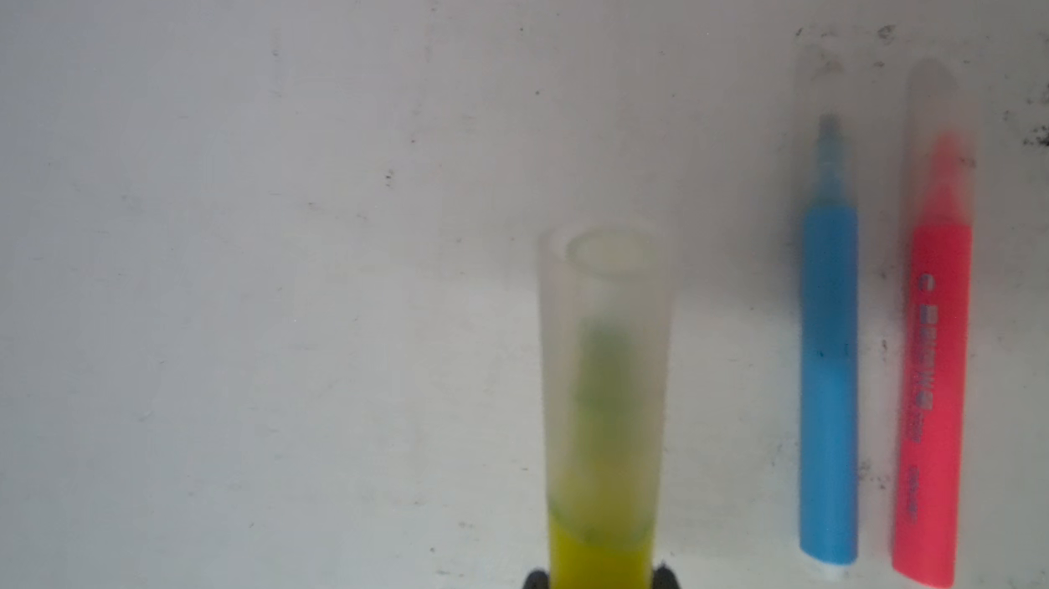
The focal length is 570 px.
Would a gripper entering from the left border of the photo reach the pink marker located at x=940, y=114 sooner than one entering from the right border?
no
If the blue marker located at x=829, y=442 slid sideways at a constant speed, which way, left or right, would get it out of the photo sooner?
right
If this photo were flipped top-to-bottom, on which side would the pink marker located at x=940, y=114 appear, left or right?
right
